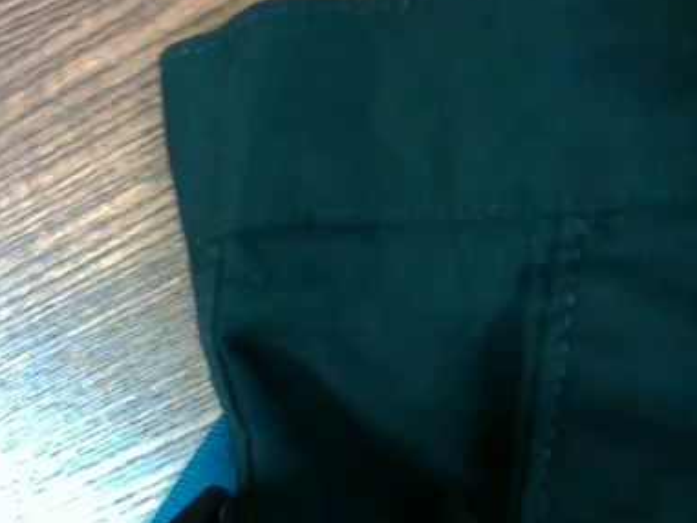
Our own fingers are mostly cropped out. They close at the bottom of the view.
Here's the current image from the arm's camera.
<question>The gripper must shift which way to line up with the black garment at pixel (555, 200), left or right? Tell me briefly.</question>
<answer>From what I can see, right.</answer>
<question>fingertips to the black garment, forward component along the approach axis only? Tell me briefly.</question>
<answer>About 20 mm.</answer>
